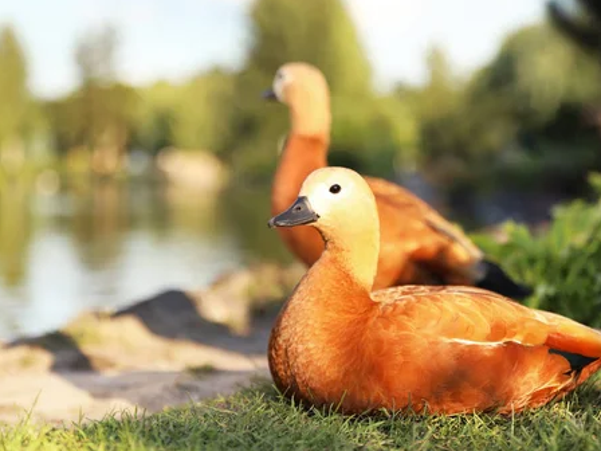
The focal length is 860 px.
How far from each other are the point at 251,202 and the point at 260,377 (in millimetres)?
32984

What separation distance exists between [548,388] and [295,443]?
4.22 feet

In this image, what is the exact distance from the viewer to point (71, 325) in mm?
7722

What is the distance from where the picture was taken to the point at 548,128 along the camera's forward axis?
31742 millimetres

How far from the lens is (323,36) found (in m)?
56.6

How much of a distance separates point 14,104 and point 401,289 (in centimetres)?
6586

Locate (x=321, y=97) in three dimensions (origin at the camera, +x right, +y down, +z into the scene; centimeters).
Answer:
(16, -97, 652)

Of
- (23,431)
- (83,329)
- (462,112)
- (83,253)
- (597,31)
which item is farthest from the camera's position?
(462,112)

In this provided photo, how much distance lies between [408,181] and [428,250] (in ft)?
135

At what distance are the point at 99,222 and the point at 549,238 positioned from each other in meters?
19.9

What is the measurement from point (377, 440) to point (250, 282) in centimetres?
769

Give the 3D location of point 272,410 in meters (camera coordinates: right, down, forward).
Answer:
(-0.13, 0.86, 3.98)

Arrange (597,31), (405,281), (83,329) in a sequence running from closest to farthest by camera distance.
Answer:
(405,281)
(83,329)
(597,31)

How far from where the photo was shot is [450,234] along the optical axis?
18.7 feet

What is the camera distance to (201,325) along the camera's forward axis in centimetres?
828

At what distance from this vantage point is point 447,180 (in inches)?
1539

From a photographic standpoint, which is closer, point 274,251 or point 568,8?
point 274,251

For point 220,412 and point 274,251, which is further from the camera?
point 274,251

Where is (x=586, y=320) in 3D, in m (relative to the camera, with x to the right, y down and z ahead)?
(2.27, 0.75, 6.91)

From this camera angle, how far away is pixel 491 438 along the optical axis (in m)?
3.64

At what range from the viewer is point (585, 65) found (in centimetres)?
3446

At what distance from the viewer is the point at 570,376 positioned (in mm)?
4078

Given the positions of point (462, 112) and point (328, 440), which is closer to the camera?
point (328, 440)
